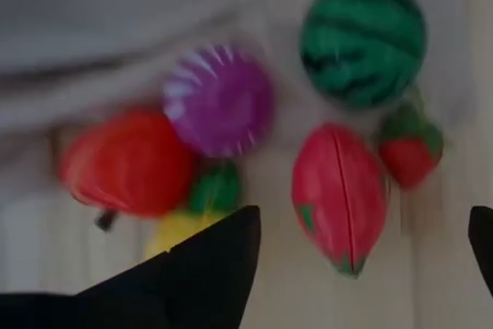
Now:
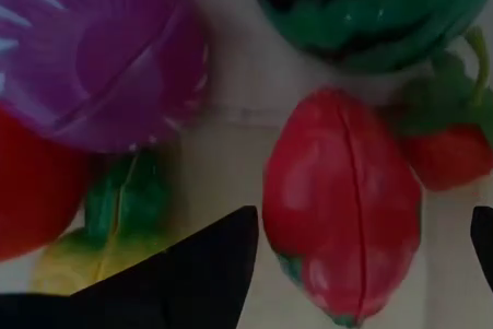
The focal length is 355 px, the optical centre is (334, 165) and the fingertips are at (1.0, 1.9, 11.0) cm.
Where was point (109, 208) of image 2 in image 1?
[207, 192]
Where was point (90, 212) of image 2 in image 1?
[195, 194]
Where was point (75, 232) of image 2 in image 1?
[184, 207]
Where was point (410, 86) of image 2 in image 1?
[387, 121]
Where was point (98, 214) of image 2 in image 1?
[200, 196]
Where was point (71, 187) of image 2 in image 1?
[185, 180]
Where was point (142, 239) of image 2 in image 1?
[224, 212]
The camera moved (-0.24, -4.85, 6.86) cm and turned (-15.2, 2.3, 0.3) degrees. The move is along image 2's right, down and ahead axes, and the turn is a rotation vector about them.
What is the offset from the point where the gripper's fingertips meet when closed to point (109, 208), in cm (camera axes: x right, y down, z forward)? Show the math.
Match in image 1: (207, 192)
Lens distortion: small
With the camera's turn undone = (207, 192) rotated by (15.2, -2.3, -0.3) degrees = (188, 97)
Disparity in y = 97 - 208 = -111 px
Pixels from centre = 97 - 165 = -68 px
Depth = (focal length * move down - pixels from centre * move ahead) / disparity = (355 * (-4.85) - (-68) * 6.86) / (-111) = (-1721.75 - (-466.48)) / (-111) = -1255.27 / (-111) = 11.3 cm
Right of the camera = (x - centre x) * depth / focal length = (109 - 334) * 11.3 / 355 = -7.2 cm
Down from the camera = (y - centre y) * depth / focal length = (208 - 165) * 11.3 / 355 = 1.4 cm
Offset = (right, down, depth) - fingertips = (-7.2, 1.4, 11.3) - (1.0, 1.9, 11.0) = (-8.2, -0.5, 0.3) cm
Is that point where the fingertips would close? no
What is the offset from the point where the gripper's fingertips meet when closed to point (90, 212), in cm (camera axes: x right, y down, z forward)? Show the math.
Match in image 1: (195, 194)
Lens distortion: small
With the camera's turn undone = (195, 194) rotated by (15.2, -2.3, -0.3) degrees = (176, 99)
Disparity in y = 99 - 212 = -113 px
Pixels from centre = 99 - 165 = -66 px
Depth = (focal length * move down - pixels from centre * move ahead) / disparity = (355 * (-4.85) - (-66) * 6.86) / (-113) = (-1721.75 - (-452.76)) / (-113) = -1268.99 / (-113) = 11.2 cm
Right of the camera = (x - centre x) * depth / focal length = (90 - 334) * 11.2 / 355 = -7.7 cm
Down from the camera = (y - centre y) * depth / focal length = (212 - 165) * 11.2 / 355 = 1.5 cm
Offset = (right, down, depth) - fingertips = (-7.7, 1.5, 11.2) - (1.0, 1.9, 11.0) = (-8.7, -0.4, 0.2) cm
Is that point where the fingertips would close? no
